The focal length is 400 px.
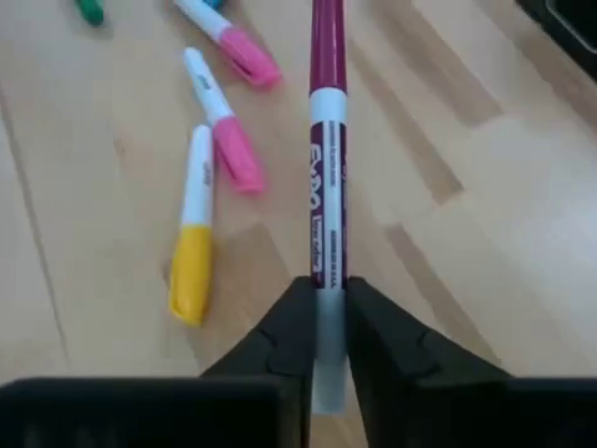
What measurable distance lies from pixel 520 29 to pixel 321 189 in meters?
0.188

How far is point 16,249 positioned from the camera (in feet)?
0.540

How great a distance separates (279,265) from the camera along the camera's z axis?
16.4cm

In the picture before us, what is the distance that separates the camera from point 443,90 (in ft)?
0.661

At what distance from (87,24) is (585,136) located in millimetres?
260

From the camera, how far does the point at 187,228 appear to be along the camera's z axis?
0.159 meters

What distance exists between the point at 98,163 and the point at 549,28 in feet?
0.788

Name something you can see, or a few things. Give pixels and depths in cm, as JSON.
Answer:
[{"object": "marker", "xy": [325, 148], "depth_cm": 10.9}]

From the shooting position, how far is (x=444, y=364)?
0.062 meters

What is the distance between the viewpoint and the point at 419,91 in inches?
7.91

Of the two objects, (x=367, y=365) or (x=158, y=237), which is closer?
(x=367, y=365)

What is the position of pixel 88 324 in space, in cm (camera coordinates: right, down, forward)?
(-8.1, 3.9, 15.3)

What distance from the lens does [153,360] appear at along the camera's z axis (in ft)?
0.488

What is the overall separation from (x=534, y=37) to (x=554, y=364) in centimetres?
16.9

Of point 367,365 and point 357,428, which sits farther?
point 357,428

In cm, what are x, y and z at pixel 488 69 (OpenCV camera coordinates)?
(9.7, -8.0, 20.8)

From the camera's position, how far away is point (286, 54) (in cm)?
20.9

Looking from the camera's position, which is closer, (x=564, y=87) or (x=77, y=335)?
(x=77, y=335)
